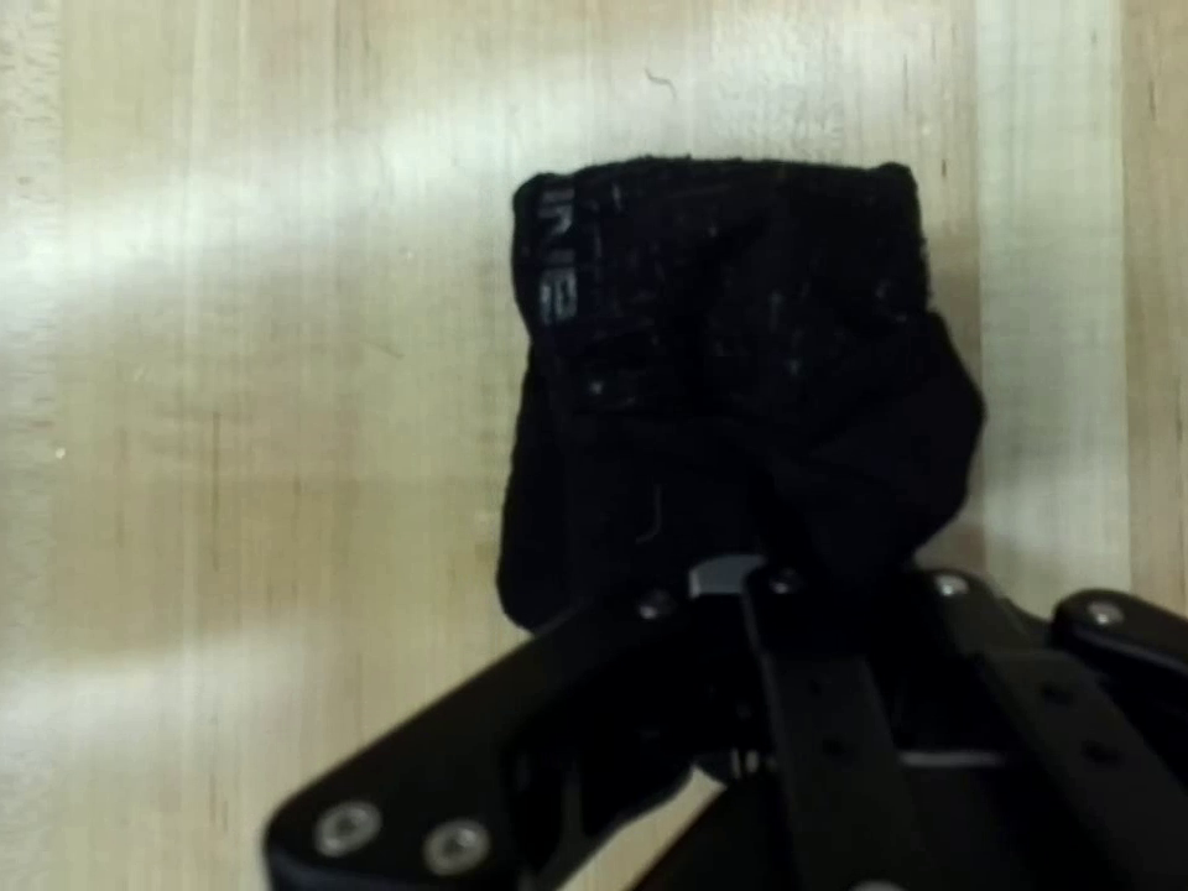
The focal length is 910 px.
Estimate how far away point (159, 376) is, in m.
0.213
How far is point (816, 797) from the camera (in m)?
0.078
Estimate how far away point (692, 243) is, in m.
0.135
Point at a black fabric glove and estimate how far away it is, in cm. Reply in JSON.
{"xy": [749, 418], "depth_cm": 13.1}
